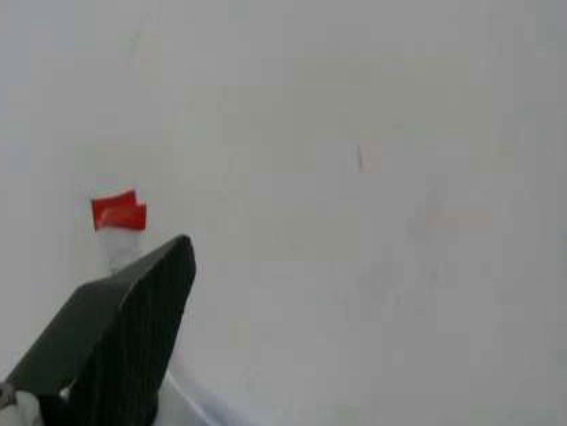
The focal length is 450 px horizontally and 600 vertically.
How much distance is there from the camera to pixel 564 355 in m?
0.409

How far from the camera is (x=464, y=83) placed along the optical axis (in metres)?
0.434

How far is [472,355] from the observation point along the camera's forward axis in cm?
42.6

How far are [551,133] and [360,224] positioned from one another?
201 millimetres

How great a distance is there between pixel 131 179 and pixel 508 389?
42.1cm

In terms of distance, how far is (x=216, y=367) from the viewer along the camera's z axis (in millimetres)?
469

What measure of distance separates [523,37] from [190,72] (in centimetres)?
34.0

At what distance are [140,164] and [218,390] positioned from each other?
0.642 feet

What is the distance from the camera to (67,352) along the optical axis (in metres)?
0.082

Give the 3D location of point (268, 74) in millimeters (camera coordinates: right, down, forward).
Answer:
(-14, -106, 470)

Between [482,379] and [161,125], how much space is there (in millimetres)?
384

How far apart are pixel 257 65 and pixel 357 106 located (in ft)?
0.356

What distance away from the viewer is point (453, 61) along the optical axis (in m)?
0.436

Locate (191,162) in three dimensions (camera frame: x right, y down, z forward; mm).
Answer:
(-94, -39, 481)

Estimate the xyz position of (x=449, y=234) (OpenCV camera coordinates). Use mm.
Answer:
(167, 16, 433)

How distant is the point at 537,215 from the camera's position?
0.418m

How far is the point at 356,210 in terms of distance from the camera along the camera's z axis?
0.450 metres

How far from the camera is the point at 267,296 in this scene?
463mm
